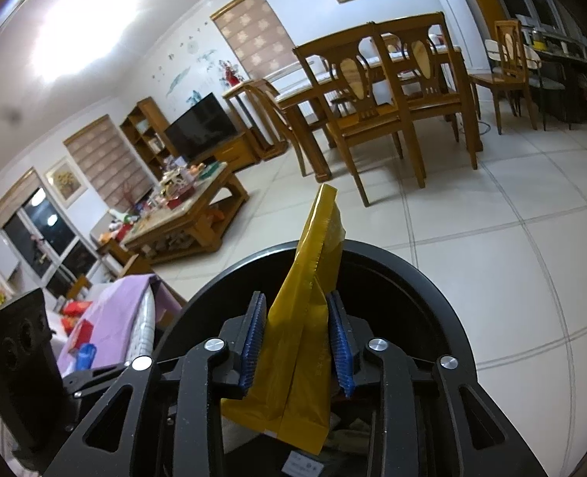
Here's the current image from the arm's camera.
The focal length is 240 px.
What's the camera depth reading for the spot at (269, 194)?
2.36 metres.
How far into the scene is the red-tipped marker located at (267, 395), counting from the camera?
I can't answer that: there isn't a red-tipped marker in the photo.
I'd like the distance from the camera to the spot at (186, 263).
2.13 metres.
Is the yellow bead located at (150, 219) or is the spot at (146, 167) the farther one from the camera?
I can't spot any yellow bead.
Which is closer to the camera if you compare the spot at (370, 145) and the yellow bag located at (302, 352)?
The yellow bag located at (302, 352).
